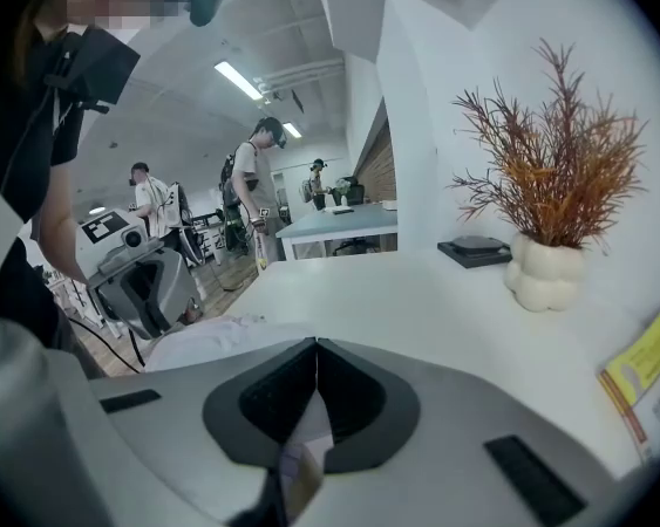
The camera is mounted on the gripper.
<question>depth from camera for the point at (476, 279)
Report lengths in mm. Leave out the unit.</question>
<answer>240</answer>
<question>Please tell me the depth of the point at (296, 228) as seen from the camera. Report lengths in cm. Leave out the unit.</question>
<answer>101.5</answer>
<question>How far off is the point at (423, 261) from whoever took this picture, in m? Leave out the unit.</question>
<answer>0.330</answer>
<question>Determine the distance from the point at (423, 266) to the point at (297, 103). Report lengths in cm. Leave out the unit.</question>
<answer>398.8</answer>
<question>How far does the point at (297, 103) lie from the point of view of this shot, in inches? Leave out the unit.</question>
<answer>105.2</answer>
